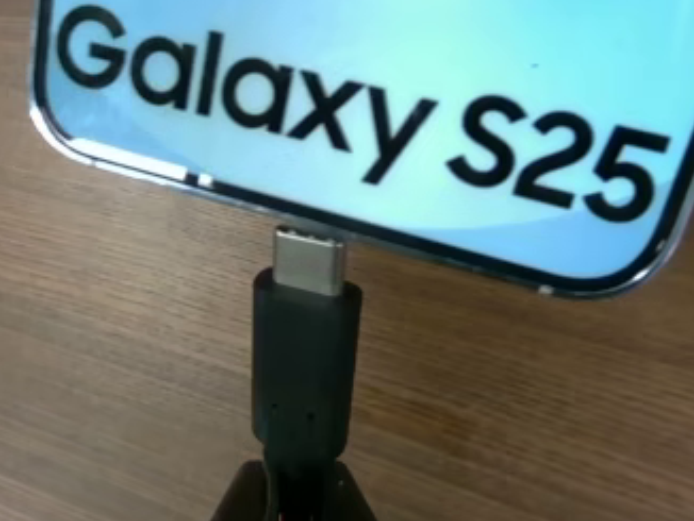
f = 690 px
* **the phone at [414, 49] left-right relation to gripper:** right
